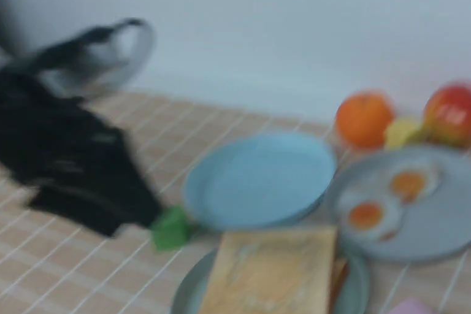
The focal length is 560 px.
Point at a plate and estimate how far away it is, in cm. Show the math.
Location: (256, 185)
Edges: (182, 192), (335, 170)
Size in pixels = sqrt((335 - 182)^2 + (192 - 170)^2) = 155 px
Physical size: about 18.7 cm
Depth = focal length * physical size / size in pixels = 560 * 18.7 / 155 = 67.6 cm
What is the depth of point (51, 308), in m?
0.570
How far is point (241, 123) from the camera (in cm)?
82.1
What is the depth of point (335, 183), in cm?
64.3
